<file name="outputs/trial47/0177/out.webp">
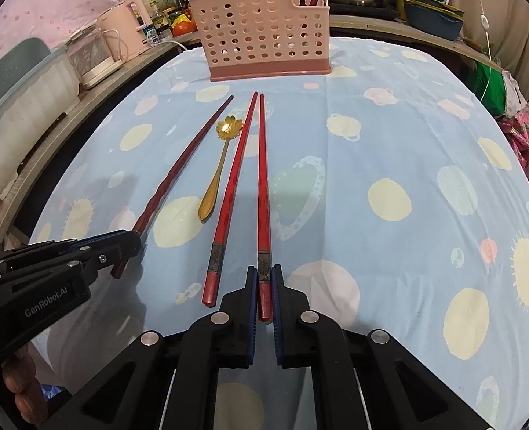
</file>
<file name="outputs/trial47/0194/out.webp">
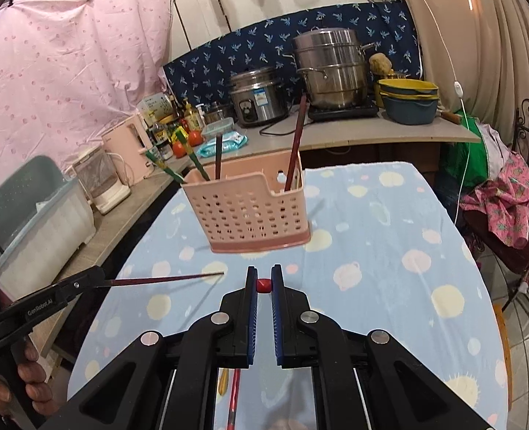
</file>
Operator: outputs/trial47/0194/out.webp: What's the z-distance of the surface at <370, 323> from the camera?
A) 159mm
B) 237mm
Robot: B
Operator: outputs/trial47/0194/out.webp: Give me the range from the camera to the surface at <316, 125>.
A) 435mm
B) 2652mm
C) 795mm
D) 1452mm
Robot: C
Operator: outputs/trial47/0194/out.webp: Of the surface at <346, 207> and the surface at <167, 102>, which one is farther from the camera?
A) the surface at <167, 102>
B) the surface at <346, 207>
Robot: A
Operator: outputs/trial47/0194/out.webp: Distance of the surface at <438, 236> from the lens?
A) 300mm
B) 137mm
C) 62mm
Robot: A
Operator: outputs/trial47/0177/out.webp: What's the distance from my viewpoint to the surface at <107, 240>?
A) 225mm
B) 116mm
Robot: B
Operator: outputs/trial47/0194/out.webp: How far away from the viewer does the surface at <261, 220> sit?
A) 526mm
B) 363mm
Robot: B
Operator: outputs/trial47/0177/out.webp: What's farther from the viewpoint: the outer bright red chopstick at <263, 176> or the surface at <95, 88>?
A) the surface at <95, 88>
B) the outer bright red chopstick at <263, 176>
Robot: A
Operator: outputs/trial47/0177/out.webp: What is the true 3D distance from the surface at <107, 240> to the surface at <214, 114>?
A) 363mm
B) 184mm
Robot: B
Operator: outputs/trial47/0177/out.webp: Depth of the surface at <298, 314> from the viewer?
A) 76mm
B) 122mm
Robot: A
